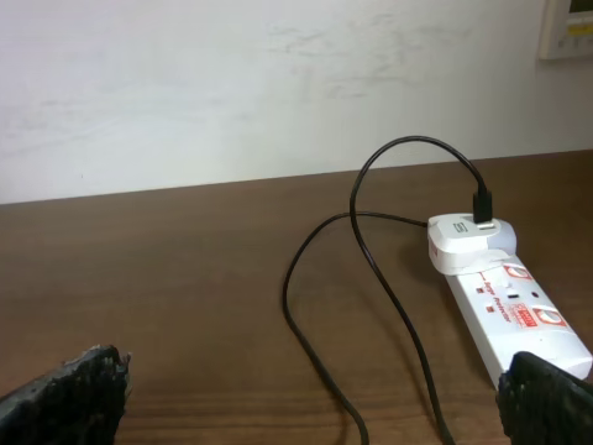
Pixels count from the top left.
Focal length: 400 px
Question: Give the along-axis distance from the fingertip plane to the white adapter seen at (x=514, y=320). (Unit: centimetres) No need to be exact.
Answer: That'd be 17 cm.

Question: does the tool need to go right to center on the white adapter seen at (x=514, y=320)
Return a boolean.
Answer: true

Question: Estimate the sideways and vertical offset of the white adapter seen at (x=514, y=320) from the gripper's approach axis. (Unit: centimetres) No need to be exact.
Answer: It's 14 cm to the right and 12 cm down.

